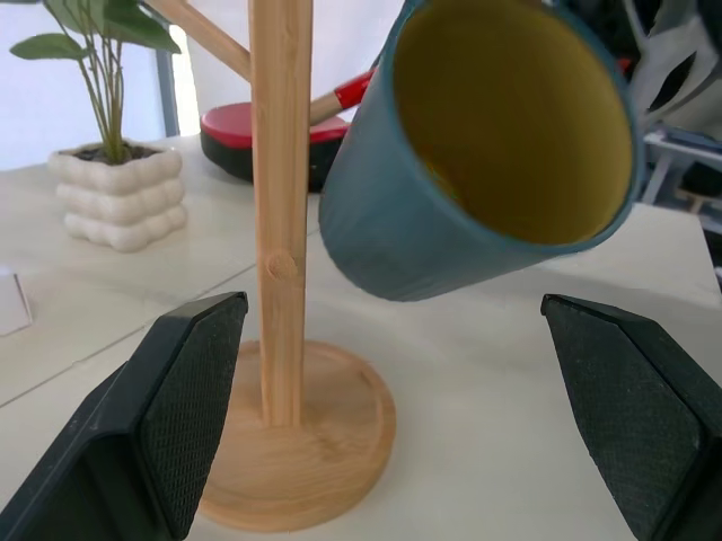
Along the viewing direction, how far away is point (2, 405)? 10.1 inches.
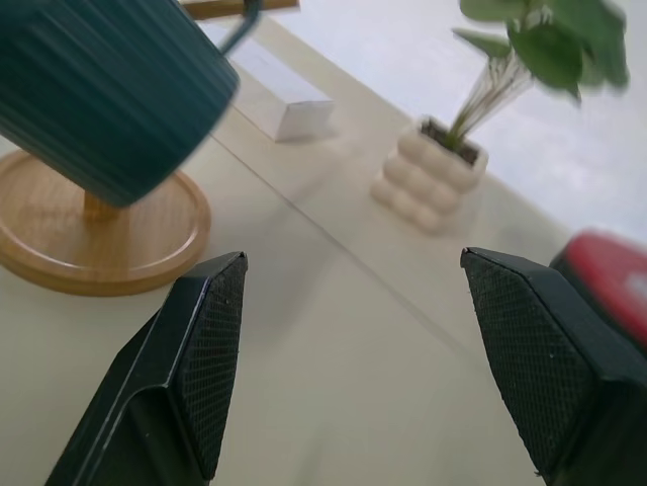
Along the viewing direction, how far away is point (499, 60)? 13.3 inches.
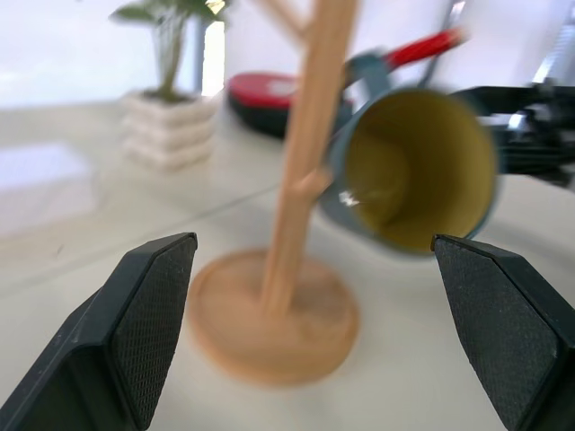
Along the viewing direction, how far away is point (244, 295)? 10.4 inches.
